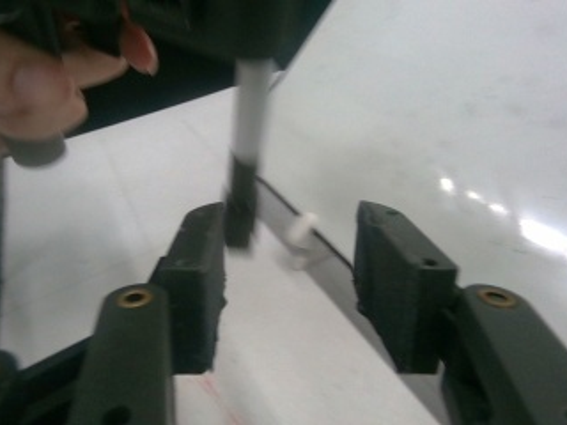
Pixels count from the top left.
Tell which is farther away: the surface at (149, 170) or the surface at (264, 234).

The surface at (149, 170)

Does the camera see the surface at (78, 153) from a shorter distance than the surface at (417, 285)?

No

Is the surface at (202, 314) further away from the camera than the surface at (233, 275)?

No

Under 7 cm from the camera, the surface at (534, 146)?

No

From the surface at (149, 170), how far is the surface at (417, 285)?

34.5 cm

